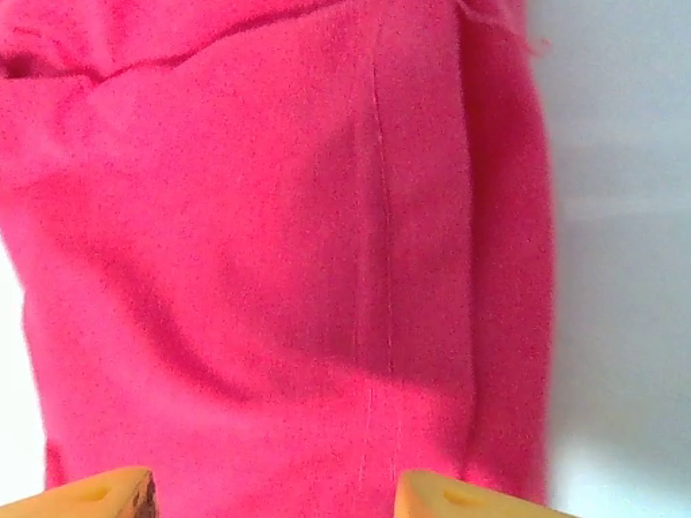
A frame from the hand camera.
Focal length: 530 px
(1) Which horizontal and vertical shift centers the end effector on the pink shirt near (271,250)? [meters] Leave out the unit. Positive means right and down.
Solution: [-0.001, -0.028]
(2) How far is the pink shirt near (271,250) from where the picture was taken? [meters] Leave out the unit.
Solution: 0.124
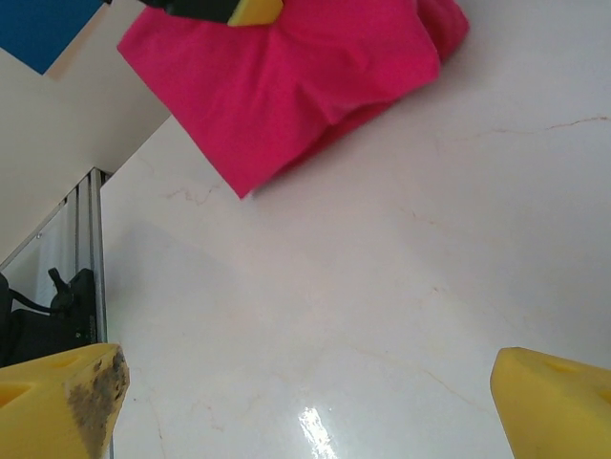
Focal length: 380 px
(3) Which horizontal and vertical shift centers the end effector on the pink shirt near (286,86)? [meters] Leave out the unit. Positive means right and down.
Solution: [-0.015, -0.045]
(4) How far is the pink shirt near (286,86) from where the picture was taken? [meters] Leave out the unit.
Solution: 0.253
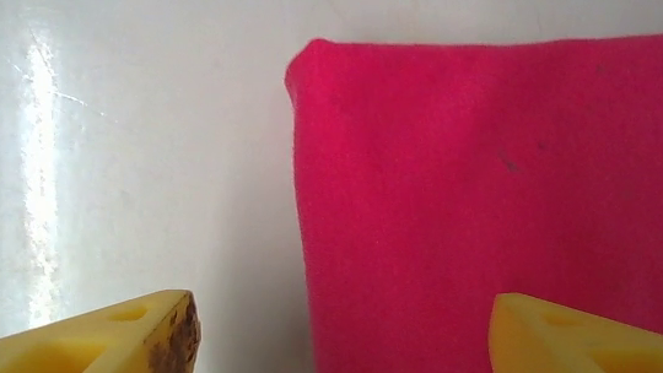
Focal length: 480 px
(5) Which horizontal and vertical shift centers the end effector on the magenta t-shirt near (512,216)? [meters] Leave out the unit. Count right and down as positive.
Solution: [0.043, -0.001]
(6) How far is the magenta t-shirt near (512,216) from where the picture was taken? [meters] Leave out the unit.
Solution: 0.122
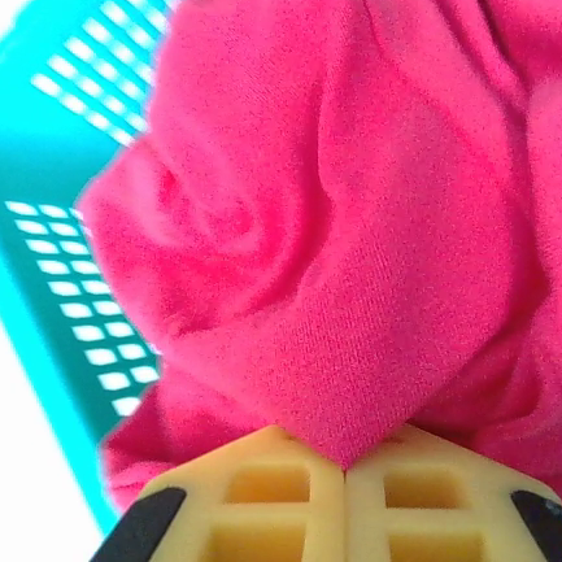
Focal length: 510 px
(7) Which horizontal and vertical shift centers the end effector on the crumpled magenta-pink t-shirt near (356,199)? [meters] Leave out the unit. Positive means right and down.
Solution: [0.001, -0.040]
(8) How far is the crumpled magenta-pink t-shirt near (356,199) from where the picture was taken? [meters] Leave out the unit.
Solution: 0.090
